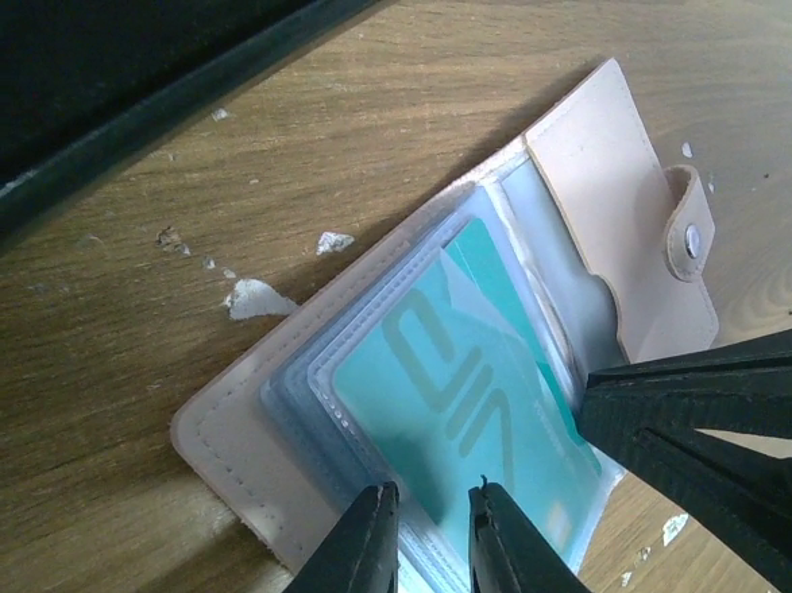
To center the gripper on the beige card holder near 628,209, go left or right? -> Right.
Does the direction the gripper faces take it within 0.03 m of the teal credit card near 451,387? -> Yes.
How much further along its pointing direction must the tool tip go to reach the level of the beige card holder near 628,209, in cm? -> 8.4 cm.
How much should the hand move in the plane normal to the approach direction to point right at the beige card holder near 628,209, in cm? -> Right by 5.7 cm and up by 3.7 cm.
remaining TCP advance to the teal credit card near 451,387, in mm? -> 18 mm.
